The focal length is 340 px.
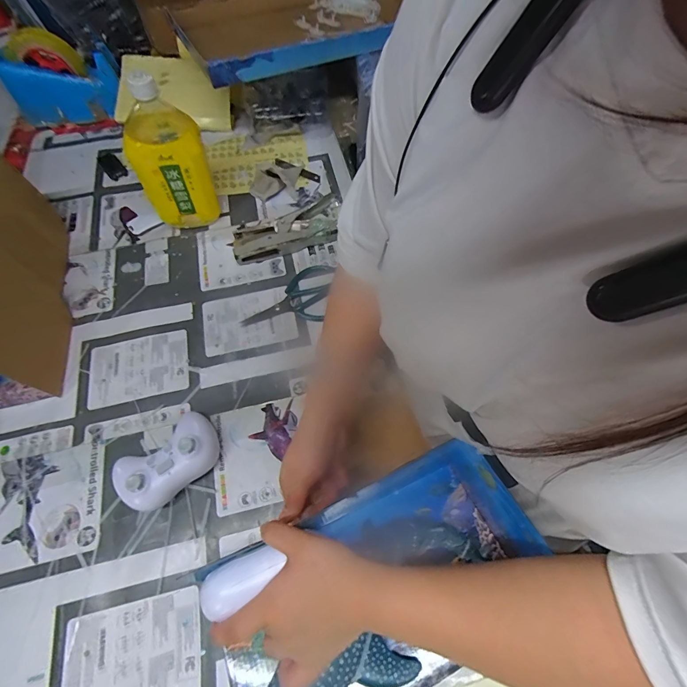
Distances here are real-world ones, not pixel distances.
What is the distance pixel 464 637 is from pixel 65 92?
3.184ft

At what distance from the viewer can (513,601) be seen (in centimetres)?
20.5

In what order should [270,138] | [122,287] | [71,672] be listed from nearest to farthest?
1. [71,672]
2. [122,287]
3. [270,138]

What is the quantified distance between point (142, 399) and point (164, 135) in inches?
14.75

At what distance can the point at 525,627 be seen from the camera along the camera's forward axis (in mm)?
197

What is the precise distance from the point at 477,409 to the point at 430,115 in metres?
0.17

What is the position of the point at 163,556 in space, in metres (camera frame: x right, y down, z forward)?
(-0.195, 0.231, 0.373)

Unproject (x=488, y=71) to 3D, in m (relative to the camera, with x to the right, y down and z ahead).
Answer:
(0.065, -0.122, 0.154)

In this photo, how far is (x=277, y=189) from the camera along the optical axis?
0.59 meters

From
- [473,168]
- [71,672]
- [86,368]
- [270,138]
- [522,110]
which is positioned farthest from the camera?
[270,138]

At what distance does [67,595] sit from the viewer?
36.0cm

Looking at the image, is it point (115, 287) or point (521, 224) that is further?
point (115, 287)

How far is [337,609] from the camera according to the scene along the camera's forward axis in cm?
24.8

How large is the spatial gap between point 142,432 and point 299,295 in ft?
0.89

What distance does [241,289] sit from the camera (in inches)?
20.48

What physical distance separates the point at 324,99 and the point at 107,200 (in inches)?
16.63

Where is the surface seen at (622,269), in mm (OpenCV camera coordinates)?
(104, -28, 129)

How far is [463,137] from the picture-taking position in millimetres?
171

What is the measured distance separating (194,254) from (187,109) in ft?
1.01

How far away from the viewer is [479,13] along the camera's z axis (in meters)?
0.15

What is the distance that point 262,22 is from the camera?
0.64 m

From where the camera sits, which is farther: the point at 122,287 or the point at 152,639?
the point at 122,287

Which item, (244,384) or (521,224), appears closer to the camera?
(521,224)
